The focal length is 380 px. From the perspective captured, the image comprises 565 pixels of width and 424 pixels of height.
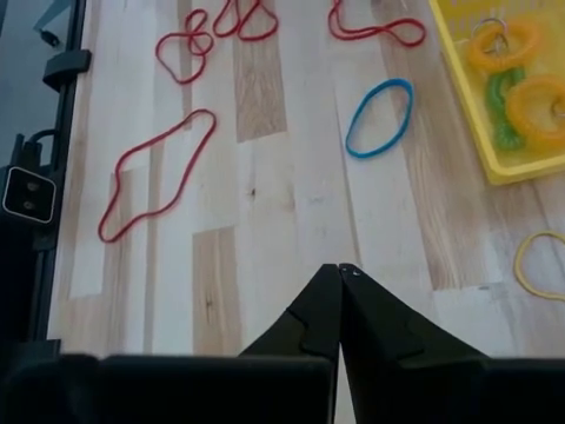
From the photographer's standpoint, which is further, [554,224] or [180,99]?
[180,99]

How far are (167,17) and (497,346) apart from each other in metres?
0.431

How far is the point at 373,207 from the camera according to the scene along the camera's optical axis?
0.277 meters

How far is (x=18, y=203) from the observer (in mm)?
336

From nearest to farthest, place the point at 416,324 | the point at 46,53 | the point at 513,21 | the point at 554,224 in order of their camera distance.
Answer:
the point at 416,324 < the point at 554,224 < the point at 513,21 < the point at 46,53

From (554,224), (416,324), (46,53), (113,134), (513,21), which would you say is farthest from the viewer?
(46,53)

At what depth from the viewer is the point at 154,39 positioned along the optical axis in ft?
1.343

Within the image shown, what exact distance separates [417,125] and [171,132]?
0.220 m

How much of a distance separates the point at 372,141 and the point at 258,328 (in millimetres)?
165

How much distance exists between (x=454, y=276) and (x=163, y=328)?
0.724ft

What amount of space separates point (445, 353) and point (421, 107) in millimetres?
267

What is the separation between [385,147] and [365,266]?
3.62 inches

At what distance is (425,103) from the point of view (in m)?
0.289

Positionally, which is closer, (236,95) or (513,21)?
(513,21)

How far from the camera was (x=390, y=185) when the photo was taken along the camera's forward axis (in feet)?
0.912

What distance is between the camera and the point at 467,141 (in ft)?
0.884

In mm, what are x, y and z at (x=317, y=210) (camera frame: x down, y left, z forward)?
(-1, -27, 291)

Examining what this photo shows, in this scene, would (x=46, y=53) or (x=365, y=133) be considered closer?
(x=365, y=133)

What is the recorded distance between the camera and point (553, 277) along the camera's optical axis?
8.91 inches

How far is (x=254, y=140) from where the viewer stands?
329 millimetres

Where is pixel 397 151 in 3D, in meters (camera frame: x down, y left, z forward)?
(-0.046, -0.087, 0.284)

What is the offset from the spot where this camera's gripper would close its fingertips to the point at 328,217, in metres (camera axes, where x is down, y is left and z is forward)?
(-0.015, -0.019, 0.178)

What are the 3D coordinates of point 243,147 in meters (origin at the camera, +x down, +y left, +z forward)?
(-0.055, 0.033, 0.330)

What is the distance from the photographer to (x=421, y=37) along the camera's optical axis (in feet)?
1.005

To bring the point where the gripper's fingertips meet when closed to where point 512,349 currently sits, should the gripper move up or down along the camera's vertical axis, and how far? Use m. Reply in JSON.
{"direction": "down", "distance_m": 0.064}

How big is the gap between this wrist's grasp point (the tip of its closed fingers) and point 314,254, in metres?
0.173

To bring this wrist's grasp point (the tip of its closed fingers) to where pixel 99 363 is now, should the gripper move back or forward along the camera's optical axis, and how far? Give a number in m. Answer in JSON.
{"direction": "back", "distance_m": 0.074}
